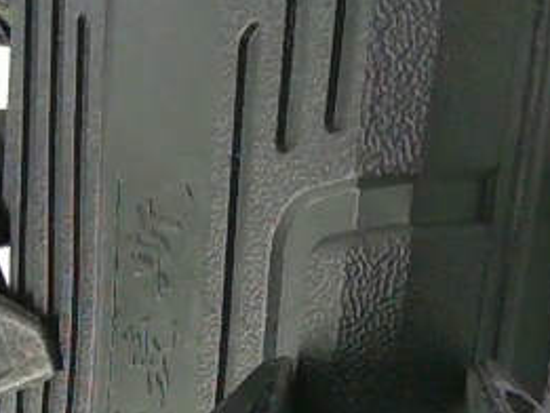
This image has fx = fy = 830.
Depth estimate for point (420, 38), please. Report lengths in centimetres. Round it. About 13 cm
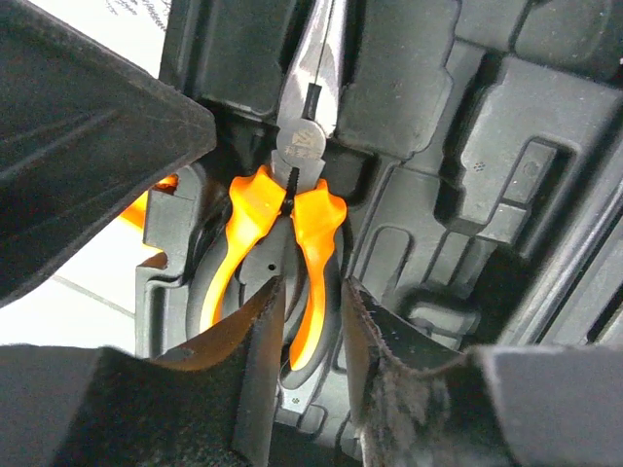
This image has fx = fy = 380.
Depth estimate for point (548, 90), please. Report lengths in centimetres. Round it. About 11 cm
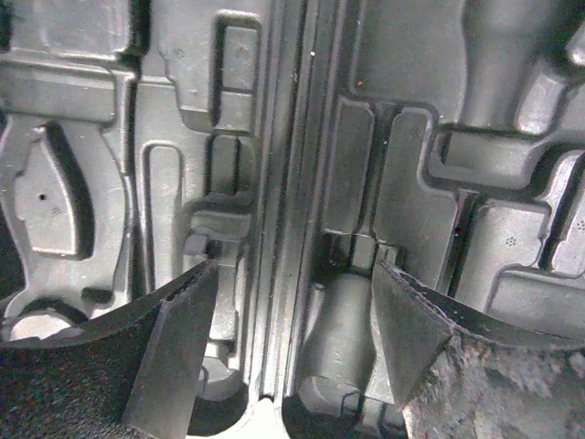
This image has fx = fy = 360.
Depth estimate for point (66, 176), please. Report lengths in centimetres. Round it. About 15 cm
